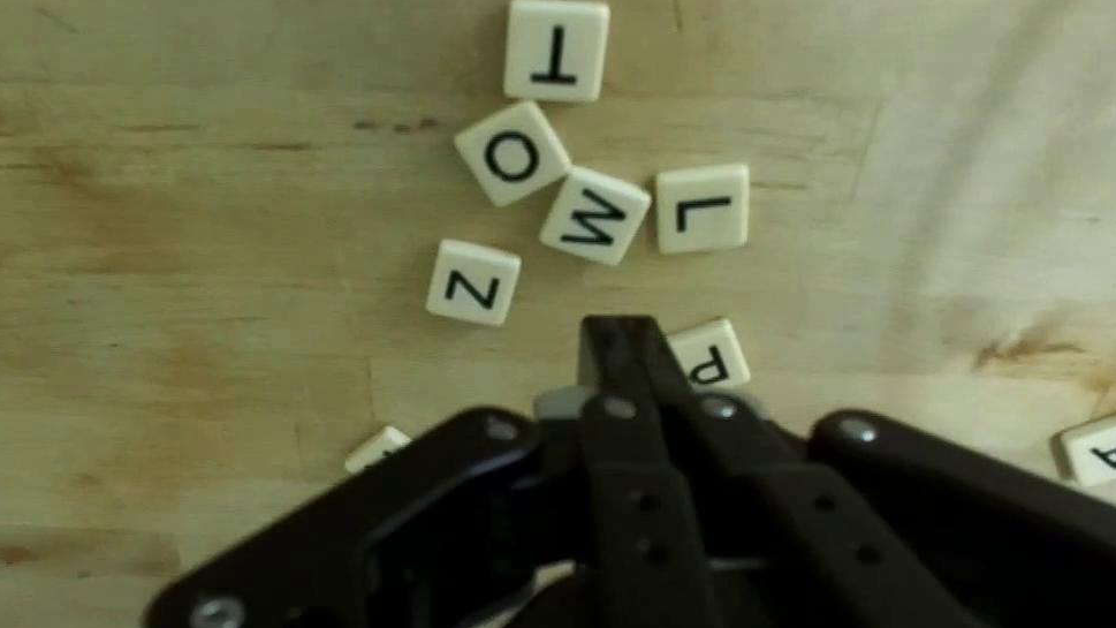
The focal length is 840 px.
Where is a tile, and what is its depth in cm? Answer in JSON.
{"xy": [509, 146], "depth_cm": 17.3}
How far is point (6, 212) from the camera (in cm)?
19.2
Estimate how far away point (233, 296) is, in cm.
20.3
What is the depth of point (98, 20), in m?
0.166
